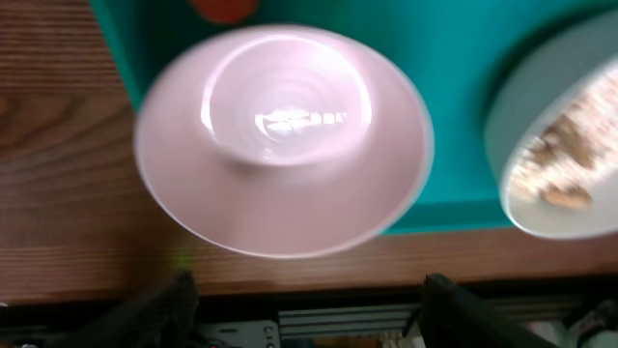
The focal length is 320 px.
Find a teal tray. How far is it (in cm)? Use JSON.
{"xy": [456, 42], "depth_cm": 14.9}
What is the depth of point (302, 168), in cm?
19.0
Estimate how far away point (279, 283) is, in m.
0.290
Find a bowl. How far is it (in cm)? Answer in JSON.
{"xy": [284, 131], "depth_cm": 17.4}
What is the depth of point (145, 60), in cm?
14.1
